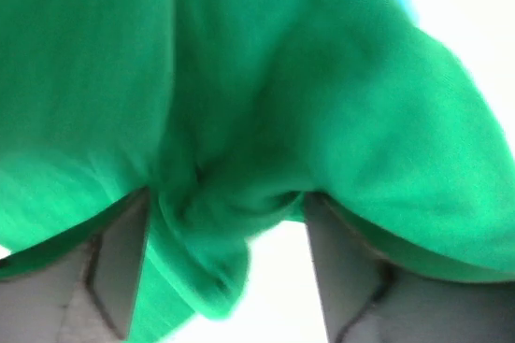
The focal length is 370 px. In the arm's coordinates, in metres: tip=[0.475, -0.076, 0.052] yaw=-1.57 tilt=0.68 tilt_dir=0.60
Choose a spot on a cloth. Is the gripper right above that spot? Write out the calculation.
Cloth: pixel (230, 67)
Spot straight below the gripper: (226, 194)
Error right in the image ≈ 0.005 m
Error up in the image ≈ 0.051 m
Image right, in the arm's axes = (cos(yaw), sin(yaw)) = (cos(-1.57), sin(-1.57)) = (0.001, -1.000)
Image up, in the arm's axes = (-sin(yaw), cos(yaw)) = (1.000, 0.001)
Move = error right × image right + error up × image up = 0.005 × (0.001, -1.000) + 0.051 × (1.000, 0.001) = (0.051, -0.005) m
Target = tip + move = (0.475, -0.076) + (0.051, -0.005) = (0.526, -0.081) m
Length of the move = √(0.051² + (-0.005)²) = 0.051 m
Lined up (within 0.02 m)? 0.051 ≥ 0.02, so no
